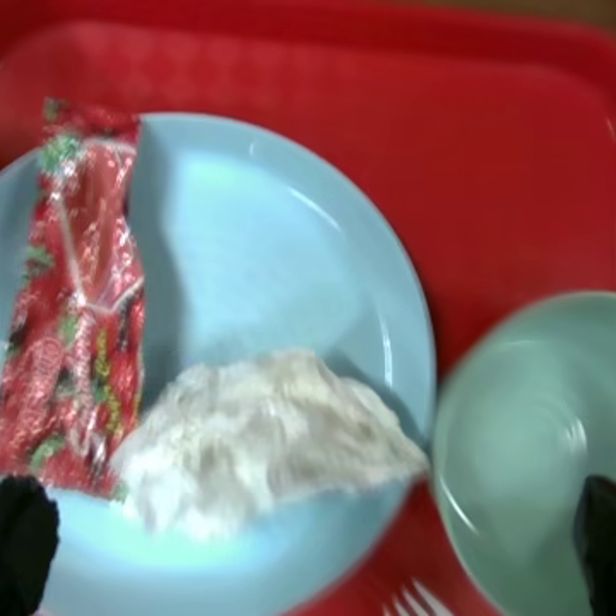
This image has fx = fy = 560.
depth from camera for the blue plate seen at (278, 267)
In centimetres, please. About 22.2 centimetres.
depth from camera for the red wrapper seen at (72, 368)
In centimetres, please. About 19.8 centimetres.
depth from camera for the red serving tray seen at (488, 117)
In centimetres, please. About 24.5 centimetres.
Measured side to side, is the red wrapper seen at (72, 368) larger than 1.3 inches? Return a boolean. True
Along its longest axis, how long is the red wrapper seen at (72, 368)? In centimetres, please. About 13.5 centimetres.
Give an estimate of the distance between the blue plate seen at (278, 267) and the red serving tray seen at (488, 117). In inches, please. About 4.6 inches.
